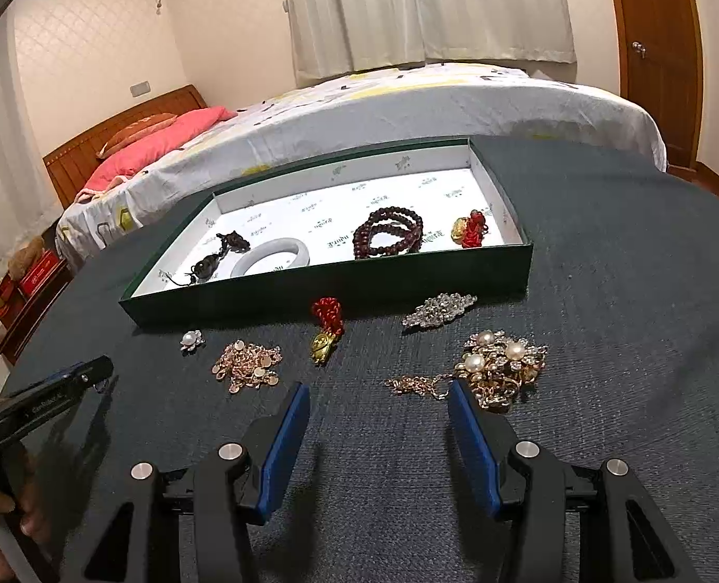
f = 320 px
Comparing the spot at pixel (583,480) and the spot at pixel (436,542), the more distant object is the spot at pixel (436,542).
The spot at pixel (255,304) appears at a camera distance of 208 mm.
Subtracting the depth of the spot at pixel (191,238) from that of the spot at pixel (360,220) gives -59 mm.
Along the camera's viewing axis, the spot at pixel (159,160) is 1013 mm out.
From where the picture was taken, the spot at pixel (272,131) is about 588 mm away.
